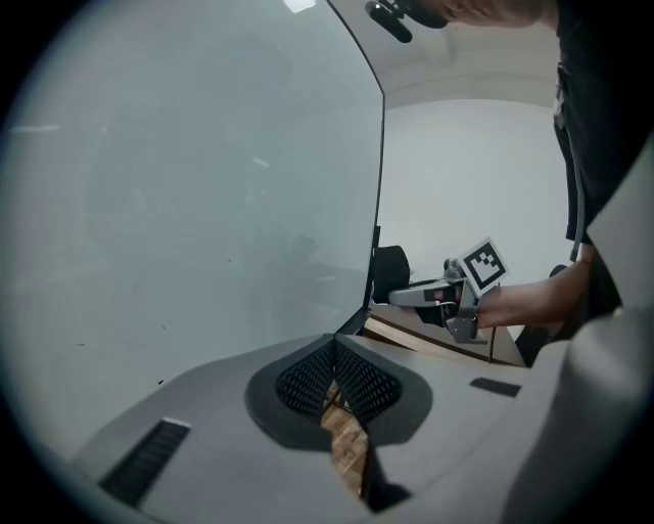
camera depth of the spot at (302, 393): 7.0 cm.
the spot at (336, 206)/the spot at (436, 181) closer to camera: The spot at (336, 206).
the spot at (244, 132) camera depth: 12.3 cm.
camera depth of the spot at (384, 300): 25.9 cm.
